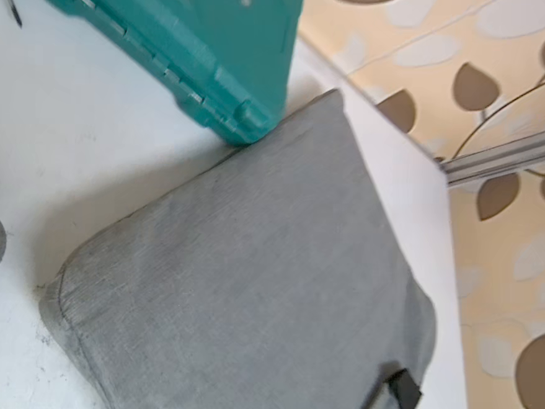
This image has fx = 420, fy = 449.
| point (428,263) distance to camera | 66 centimetres |
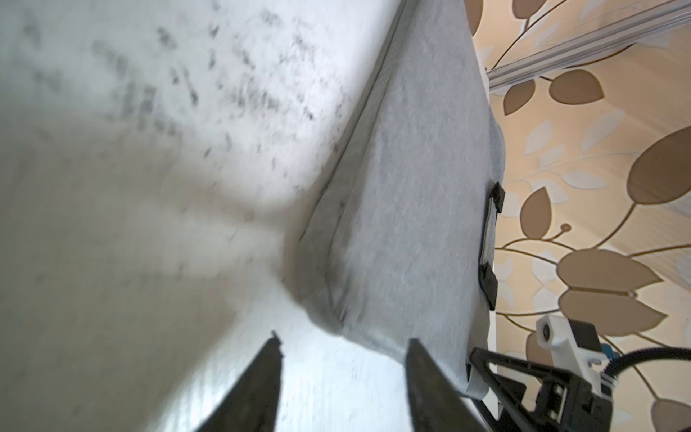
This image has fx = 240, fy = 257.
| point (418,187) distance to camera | 18 centimetres |
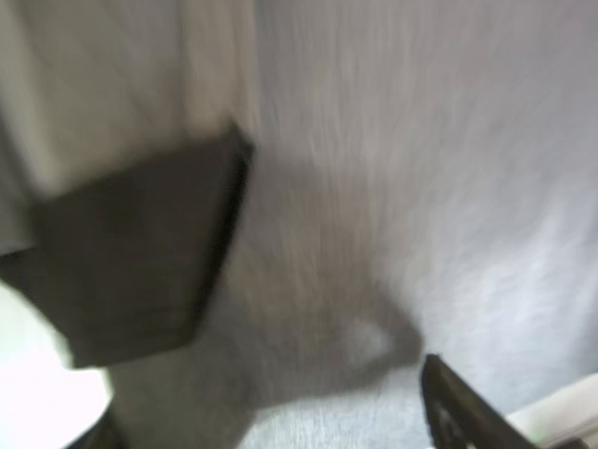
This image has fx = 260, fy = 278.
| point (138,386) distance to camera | 7 centimetres |
